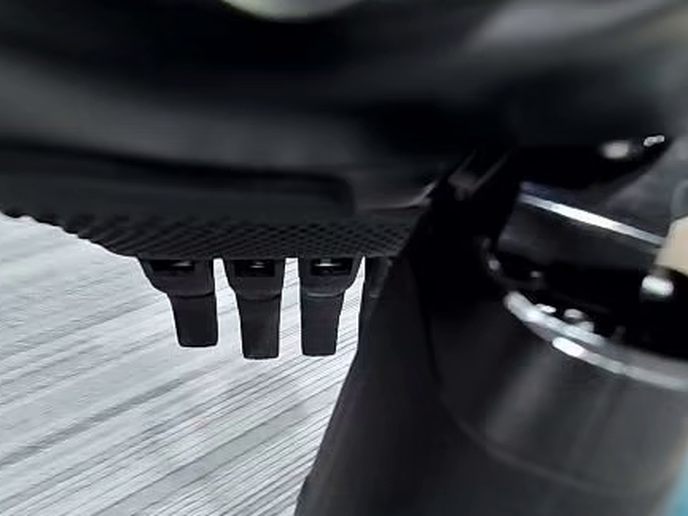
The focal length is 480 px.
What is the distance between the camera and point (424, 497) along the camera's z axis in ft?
0.199

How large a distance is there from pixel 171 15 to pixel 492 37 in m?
0.030

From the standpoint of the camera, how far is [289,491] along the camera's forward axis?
57.5 centimetres

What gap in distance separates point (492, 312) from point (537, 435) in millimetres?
15

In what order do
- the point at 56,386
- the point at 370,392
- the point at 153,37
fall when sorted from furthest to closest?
the point at 56,386 > the point at 370,392 > the point at 153,37

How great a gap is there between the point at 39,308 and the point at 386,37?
2.099 ft

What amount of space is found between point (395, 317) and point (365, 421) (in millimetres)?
16

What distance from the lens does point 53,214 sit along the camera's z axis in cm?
6.7

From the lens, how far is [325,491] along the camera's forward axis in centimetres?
7.6

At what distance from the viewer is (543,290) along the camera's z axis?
0.063 m

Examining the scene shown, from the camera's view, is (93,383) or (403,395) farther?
(93,383)

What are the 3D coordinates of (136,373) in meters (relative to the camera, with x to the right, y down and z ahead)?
(-0.255, 0.141, 0.564)

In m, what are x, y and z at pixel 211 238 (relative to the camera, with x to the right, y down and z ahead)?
(-0.023, -0.003, 0.081)

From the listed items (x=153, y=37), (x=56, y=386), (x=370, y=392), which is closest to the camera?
(x=153, y=37)

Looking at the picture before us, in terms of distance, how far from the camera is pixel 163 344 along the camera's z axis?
590 mm

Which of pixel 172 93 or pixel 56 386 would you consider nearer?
pixel 172 93

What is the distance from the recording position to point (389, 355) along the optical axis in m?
0.066

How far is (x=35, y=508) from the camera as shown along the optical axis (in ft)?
1.572

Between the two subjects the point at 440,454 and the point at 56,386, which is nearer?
the point at 440,454

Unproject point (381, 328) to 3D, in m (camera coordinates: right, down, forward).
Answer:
(0.005, 0.010, 0.069)

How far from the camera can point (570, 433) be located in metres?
0.054

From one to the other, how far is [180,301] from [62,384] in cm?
49.7

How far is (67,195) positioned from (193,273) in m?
0.065
